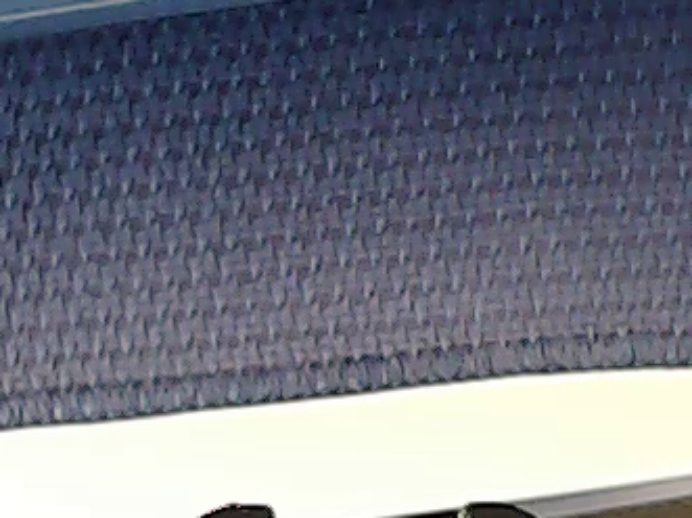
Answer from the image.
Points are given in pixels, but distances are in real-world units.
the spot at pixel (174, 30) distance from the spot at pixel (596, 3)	0.11 m.
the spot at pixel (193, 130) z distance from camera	0.35 m.
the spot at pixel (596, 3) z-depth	0.34 m.
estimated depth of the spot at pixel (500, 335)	0.35 m.
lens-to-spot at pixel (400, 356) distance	0.35 m.
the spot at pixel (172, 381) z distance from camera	0.35 m.
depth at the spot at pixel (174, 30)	0.34 m.
